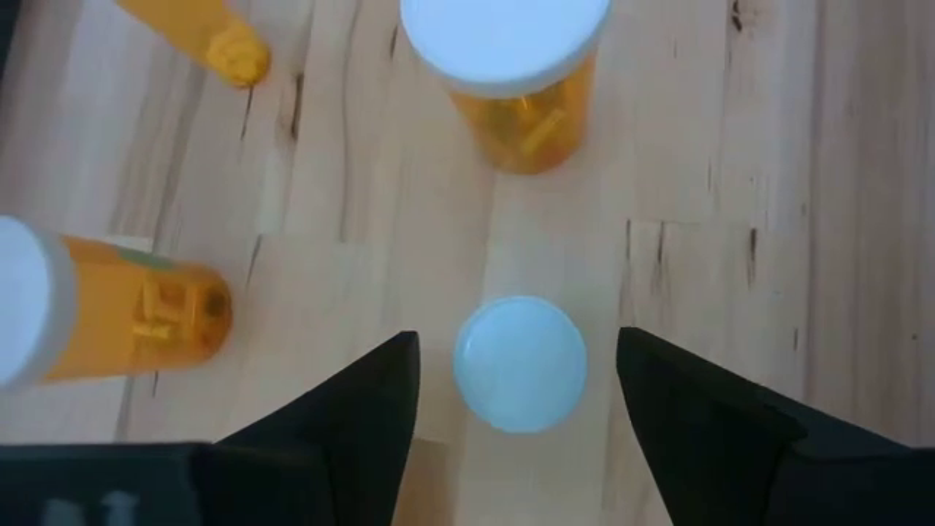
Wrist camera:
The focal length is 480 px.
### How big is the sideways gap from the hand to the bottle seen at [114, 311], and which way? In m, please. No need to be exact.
Left: 0.11 metres.

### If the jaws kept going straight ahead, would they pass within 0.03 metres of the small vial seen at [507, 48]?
No.

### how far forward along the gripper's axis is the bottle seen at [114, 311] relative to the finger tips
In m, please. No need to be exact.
0.02 metres.

